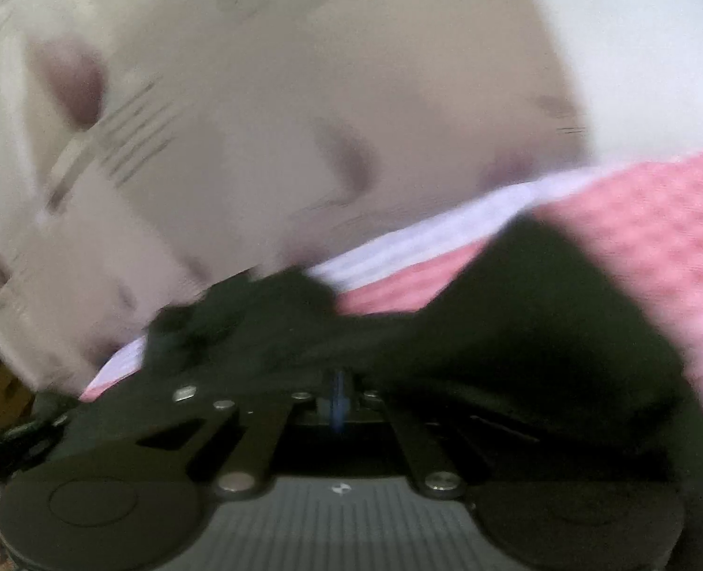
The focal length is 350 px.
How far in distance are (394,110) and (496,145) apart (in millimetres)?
85

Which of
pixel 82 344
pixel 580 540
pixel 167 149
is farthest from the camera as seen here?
pixel 82 344

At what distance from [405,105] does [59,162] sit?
1.670 feet

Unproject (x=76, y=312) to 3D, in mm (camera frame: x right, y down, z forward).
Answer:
(-546, 46, 539)

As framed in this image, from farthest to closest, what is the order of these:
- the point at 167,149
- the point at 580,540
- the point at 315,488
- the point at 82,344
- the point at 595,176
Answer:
1. the point at 82,344
2. the point at 167,149
3. the point at 595,176
4. the point at 315,488
5. the point at 580,540

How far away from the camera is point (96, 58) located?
0.744 ft

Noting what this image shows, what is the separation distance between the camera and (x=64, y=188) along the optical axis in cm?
40.4

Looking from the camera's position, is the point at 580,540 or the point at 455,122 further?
the point at 455,122

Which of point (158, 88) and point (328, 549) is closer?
point (328, 549)

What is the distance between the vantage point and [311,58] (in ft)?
0.742

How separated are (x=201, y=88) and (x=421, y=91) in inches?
7.74

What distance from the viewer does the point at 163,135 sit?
0.292 meters

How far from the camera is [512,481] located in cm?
5.4

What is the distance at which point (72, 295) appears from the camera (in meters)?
0.520

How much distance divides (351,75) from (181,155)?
0.619 feet

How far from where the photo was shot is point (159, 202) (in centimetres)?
34.5

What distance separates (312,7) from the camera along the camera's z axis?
19.7cm

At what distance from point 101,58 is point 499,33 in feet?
1.183

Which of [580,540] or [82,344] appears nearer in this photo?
[580,540]

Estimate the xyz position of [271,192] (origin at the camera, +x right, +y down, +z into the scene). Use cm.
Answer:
(-7.8, -9.1, 32.9)

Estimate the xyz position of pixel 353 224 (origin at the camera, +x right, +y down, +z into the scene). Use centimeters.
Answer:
(0.2, -5.9, 33.5)

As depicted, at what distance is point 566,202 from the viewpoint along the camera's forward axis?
233 mm

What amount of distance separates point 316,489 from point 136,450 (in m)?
0.041
